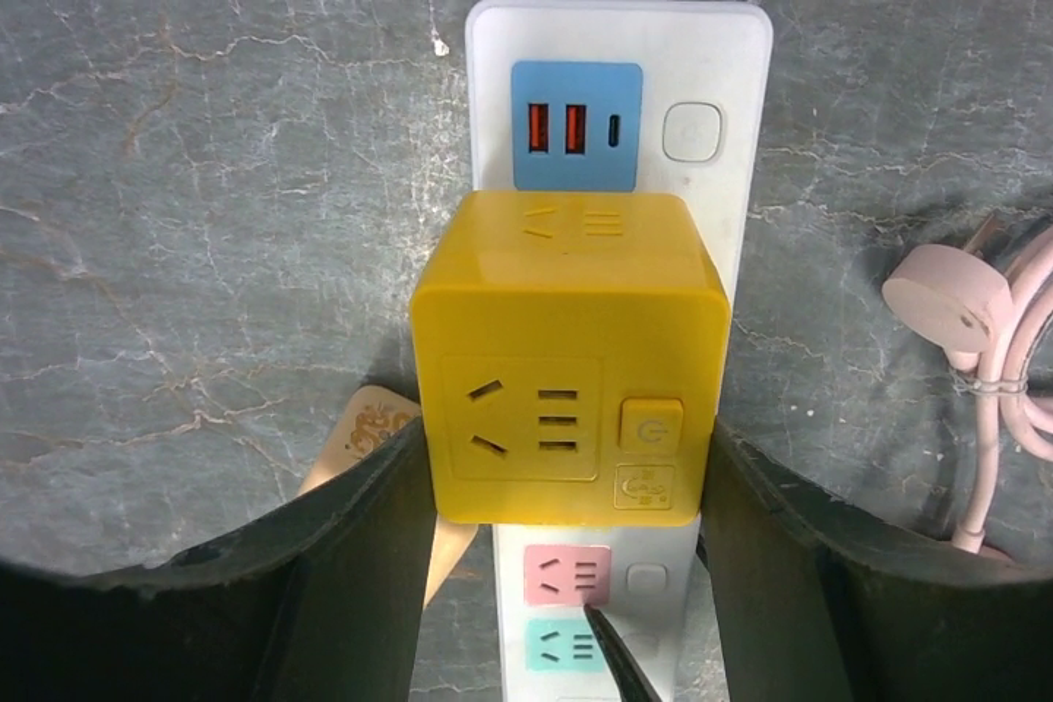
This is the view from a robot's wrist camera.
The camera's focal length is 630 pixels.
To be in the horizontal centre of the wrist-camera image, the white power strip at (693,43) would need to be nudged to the left.
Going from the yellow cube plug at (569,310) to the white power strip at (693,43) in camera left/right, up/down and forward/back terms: 2.8 cm right, 6.4 cm up and 3.1 cm forward.
